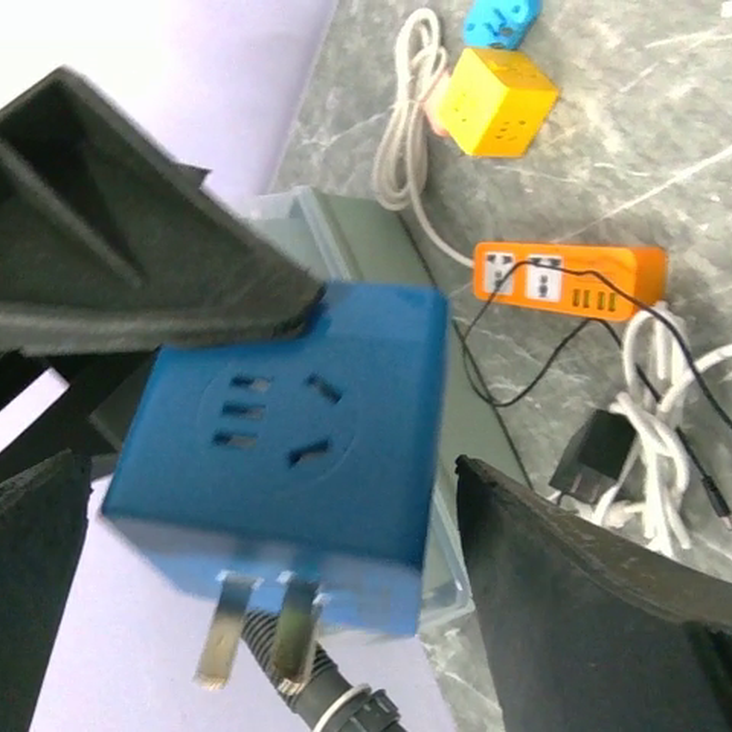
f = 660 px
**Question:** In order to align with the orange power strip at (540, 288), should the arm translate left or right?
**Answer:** My answer: right.

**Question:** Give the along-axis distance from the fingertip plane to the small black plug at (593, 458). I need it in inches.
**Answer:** 6.0 in in the pointing direction.

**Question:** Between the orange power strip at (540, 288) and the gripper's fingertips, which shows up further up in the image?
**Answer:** The orange power strip at (540, 288) is further up in the image.

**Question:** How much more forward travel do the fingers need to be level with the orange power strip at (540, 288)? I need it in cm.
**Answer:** 28.7 cm or so.

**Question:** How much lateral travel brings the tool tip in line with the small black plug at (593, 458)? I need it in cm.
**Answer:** 19.9 cm right, approximately.

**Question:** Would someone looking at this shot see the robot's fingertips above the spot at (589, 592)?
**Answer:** Yes.

